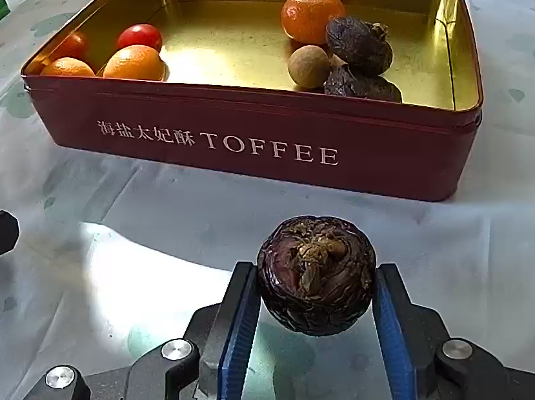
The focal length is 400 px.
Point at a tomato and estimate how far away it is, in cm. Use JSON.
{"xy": [143, 33], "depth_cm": 23.0}
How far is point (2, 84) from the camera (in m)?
0.254
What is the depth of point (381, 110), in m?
0.141
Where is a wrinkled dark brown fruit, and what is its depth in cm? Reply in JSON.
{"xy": [315, 266], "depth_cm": 10.7}
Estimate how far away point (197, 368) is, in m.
0.074
